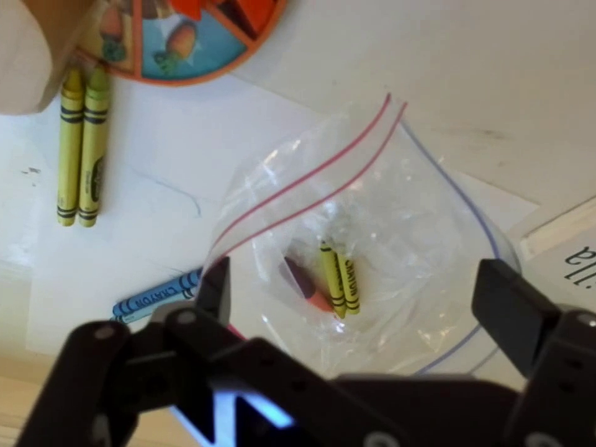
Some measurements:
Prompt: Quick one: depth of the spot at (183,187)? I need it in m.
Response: 0.211

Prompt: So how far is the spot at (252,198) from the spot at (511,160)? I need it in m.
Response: 0.113

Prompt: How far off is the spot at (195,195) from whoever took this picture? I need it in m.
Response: 0.215

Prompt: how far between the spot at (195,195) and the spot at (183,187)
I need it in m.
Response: 0.007

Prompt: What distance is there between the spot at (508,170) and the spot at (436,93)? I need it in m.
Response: 0.054

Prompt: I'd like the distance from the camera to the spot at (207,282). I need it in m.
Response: 0.133

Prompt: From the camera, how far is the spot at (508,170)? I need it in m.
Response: 0.203

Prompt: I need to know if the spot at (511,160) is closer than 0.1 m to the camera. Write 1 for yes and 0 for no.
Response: 0

